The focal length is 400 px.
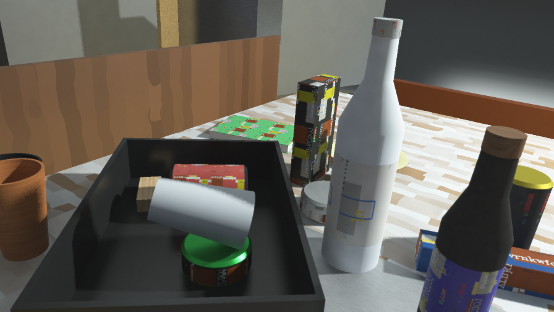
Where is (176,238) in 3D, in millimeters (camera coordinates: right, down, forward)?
(-136, 112, 543)

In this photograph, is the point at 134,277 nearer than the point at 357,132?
No

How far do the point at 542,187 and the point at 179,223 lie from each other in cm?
43.7

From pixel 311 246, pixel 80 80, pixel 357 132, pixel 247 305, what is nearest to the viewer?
pixel 247 305

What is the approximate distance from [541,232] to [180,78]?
892 millimetres

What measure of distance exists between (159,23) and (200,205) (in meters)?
2.34

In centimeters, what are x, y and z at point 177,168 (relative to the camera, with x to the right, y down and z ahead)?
(-14.2, 1.7, 57.3)

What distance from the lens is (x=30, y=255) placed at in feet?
1.61

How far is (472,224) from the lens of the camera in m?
0.34

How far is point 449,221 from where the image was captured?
1.165ft

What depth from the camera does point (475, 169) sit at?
0.34m

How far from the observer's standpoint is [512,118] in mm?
1690

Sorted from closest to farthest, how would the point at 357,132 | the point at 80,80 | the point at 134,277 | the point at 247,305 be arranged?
the point at 247,305 < the point at 357,132 < the point at 134,277 < the point at 80,80

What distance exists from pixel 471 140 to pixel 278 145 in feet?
1.88

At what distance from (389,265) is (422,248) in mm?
49

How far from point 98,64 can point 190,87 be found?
292 millimetres

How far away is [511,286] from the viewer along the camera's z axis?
49.1 cm

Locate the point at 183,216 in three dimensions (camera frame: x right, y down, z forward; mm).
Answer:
(-101, 65, 431)

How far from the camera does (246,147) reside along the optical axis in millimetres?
691

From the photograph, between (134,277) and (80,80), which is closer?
(134,277)

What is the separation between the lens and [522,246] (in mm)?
527

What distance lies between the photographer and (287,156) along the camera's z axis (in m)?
0.83

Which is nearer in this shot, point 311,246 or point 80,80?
point 311,246
